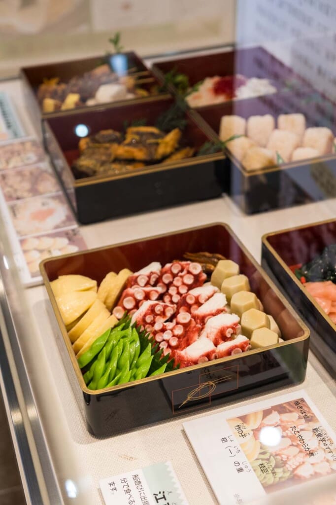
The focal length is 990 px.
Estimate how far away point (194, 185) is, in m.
1.07
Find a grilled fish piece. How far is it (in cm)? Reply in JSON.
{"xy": [148, 144], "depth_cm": 111.1}
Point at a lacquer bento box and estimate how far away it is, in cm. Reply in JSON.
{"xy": [177, 326], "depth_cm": 86.2}
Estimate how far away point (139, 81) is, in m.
1.28
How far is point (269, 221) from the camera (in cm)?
103.2
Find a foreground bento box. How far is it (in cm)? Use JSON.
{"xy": [195, 377], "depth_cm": 80.4}
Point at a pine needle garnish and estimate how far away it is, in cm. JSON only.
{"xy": [215, 146], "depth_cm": 108.3}
